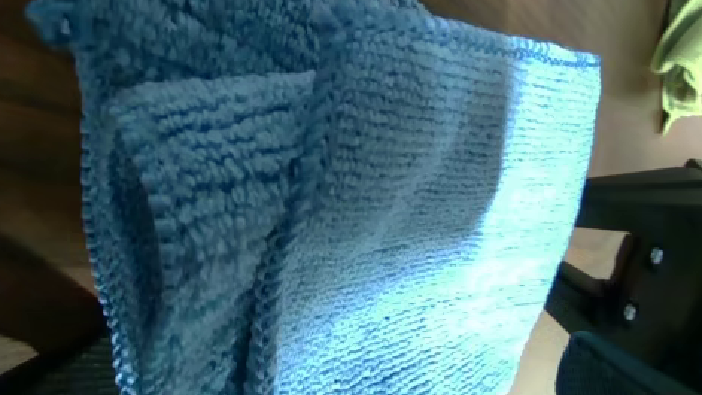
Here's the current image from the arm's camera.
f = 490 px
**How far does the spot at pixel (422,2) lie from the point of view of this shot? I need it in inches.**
5.9 inches.

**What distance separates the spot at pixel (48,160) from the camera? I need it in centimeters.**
8.1 centimeters.

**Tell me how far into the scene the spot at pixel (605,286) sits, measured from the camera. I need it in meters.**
0.176 meters.

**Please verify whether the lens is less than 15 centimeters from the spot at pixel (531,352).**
No.

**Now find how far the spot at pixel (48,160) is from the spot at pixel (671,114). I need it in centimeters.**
51.3 centimeters.

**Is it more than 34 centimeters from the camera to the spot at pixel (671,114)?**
Yes.

